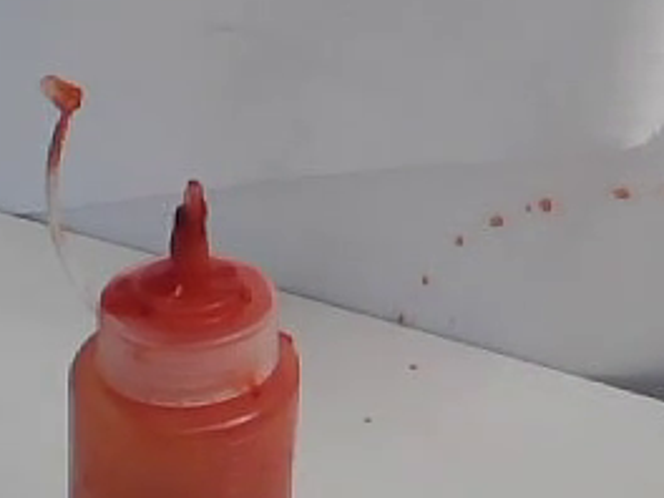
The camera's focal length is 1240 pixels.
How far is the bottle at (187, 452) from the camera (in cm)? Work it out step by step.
Actual size ~ 6.7 cm
Opposite edges: (71, 452), (293, 452)
Size in pixels = 293 - 71 = 222 px
Depth = focal length * actual size / size in pixels = 1240 * 6.7 / 222 = 37.4 cm
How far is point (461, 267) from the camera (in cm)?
66.6
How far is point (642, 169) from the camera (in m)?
0.615
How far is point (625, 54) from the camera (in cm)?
50.0
